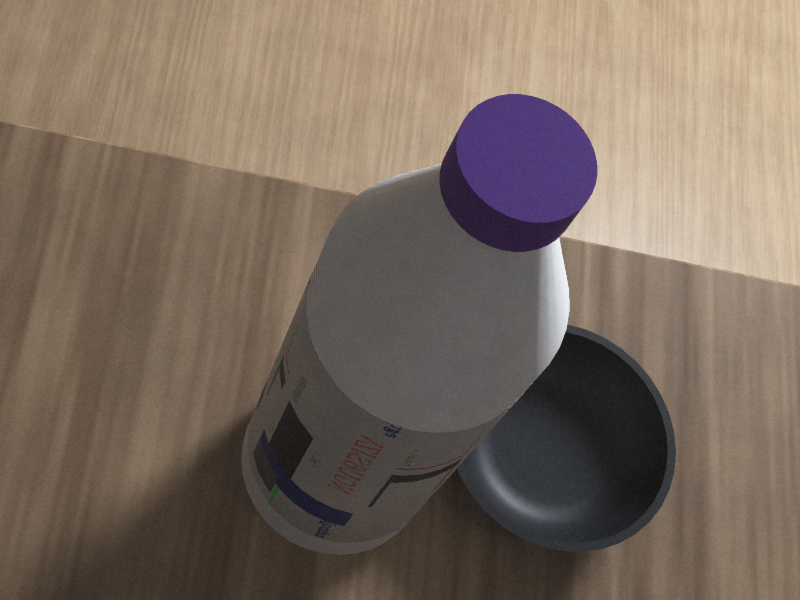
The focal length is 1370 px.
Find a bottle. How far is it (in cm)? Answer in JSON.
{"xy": [419, 328], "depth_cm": 30.5}
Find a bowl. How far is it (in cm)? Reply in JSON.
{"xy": [578, 451], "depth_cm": 47.1}
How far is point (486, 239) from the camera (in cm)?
28.0
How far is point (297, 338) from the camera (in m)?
0.352
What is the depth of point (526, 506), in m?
0.457
